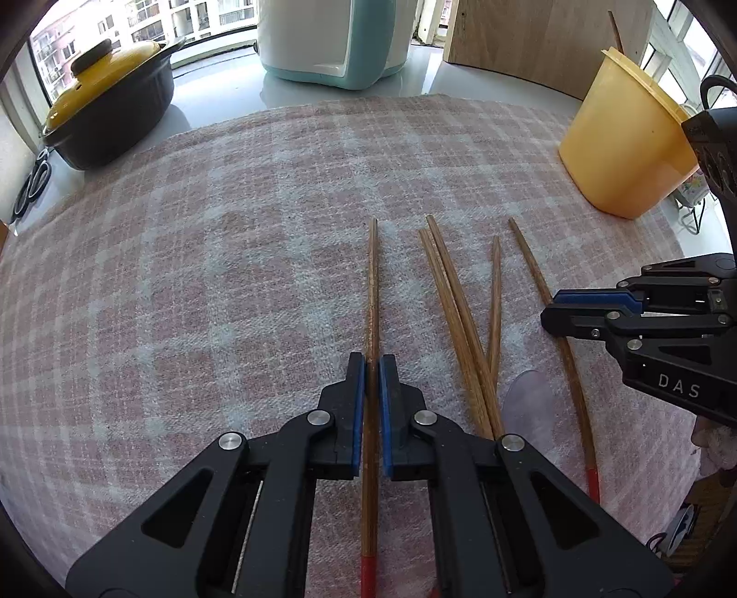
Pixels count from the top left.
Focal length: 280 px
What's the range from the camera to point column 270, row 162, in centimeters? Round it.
Somewhere near 17 cm.

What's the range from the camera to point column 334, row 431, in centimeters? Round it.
Somewhere near 8 cm.

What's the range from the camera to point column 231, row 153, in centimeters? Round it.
Somewhere near 17 cm.

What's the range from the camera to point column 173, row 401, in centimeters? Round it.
Somewhere near 11 cm.

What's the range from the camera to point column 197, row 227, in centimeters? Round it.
Somewhere near 15 cm.

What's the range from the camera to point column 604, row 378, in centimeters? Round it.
Somewhere near 14 cm.

